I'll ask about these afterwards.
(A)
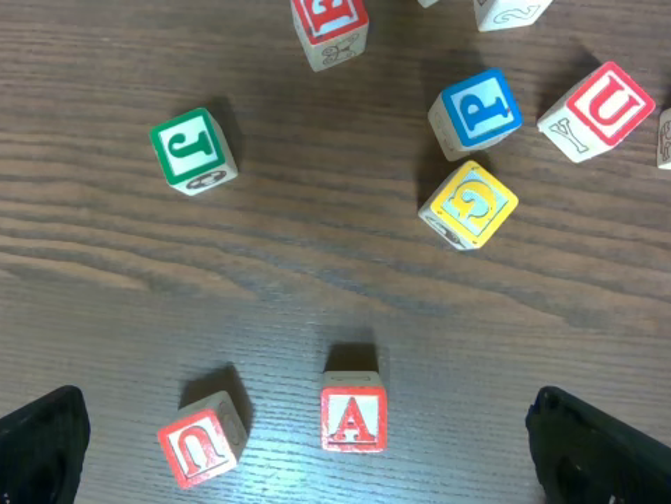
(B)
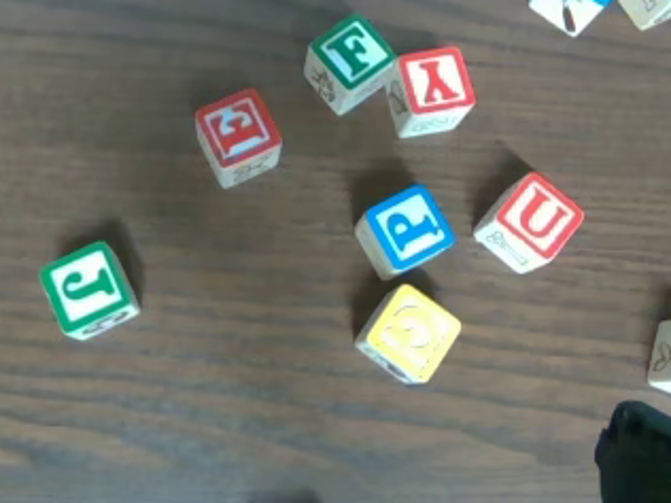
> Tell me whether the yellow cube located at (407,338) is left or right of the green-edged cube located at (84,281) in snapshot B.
right
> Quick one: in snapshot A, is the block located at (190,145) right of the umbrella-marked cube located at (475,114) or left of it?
left
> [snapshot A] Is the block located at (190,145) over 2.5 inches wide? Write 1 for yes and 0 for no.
0
